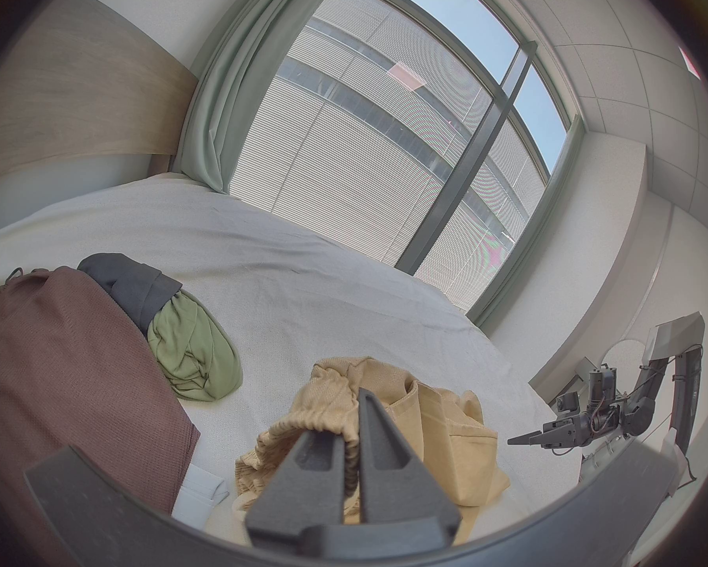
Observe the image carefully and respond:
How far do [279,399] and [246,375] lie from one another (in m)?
0.05

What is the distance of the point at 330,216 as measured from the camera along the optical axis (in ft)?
4.00

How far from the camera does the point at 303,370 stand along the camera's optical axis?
28.5 centimetres

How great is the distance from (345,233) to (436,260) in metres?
0.74

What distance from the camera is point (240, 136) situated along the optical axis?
2.463 ft

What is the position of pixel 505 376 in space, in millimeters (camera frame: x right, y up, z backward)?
(642, -388, -695)

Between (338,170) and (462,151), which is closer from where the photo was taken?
(338,170)

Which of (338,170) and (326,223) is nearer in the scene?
(338,170)

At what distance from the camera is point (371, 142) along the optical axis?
1066 mm

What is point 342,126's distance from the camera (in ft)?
3.17

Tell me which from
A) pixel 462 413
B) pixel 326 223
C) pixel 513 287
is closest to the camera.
pixel 462 413

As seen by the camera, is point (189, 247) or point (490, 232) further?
point (490, 232)

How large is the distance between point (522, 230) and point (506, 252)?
0.29 meters

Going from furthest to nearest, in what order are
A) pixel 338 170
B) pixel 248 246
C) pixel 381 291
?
1. pixel 338 170
2. pixel 381 291
3. pixel 248 246

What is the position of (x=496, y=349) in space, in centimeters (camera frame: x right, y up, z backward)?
(81.7, -37.6, -99.4)

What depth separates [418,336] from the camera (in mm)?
606

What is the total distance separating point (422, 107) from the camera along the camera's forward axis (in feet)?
3.37

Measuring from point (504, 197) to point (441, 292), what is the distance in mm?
1011

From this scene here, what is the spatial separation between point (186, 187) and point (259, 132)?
480 mm

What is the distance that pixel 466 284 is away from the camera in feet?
5.83

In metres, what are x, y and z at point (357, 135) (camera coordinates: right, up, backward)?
(0.025, 0.852, -1.019)

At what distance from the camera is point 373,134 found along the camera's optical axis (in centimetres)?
104.3

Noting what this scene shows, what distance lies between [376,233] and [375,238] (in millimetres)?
35
